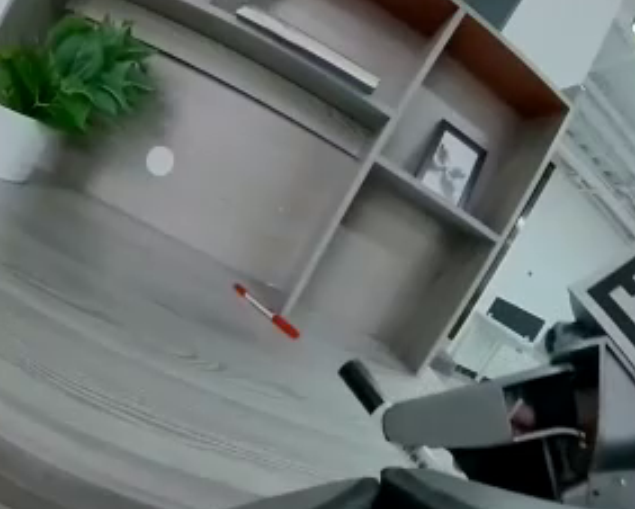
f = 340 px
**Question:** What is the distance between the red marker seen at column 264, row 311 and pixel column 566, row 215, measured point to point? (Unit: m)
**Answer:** It comes to 4.117 m.

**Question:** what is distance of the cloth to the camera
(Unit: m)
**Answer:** I can't see the cloth here.

